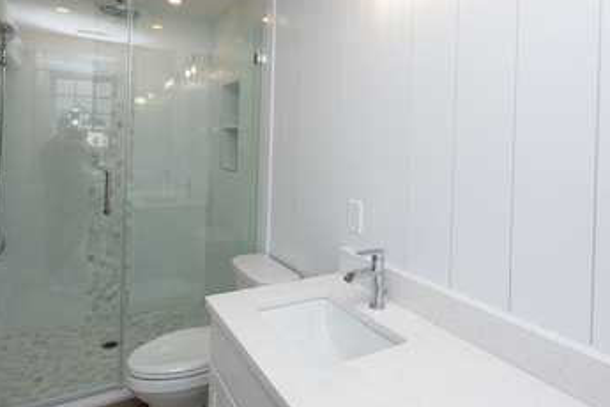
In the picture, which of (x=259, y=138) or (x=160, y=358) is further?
(x=259, y=138)

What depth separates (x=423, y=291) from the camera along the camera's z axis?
118cm

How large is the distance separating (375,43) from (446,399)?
1033 millimetres

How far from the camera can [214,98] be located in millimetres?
2672

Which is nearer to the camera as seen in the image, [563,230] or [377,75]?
[563,230]

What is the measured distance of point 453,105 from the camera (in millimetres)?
1031

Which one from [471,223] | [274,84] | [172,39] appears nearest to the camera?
[471,223]

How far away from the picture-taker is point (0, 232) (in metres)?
2.45

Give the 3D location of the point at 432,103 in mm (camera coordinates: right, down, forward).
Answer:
(370, -300, 1091)

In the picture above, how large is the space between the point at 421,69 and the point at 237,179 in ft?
5.45

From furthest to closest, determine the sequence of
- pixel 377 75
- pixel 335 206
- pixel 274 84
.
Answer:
pixel 274 84 → pixel 335 206 → pixel 377 75

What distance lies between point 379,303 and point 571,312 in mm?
509

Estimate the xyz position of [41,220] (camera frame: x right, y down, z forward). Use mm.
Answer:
(-1717, 77, 2569)

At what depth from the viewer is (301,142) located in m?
1.82

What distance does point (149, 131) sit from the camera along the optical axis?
2501 mm

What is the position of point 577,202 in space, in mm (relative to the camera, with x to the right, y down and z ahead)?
(562, -12, 812)

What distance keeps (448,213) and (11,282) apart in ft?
8.94

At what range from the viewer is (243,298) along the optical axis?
1.26 m

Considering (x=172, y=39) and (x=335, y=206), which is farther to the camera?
(x=172, y=39)

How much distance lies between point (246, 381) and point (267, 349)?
0.33ft

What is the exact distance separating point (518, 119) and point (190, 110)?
2.23 meters

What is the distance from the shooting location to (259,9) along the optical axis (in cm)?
218

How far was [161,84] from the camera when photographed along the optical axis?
2.48 m
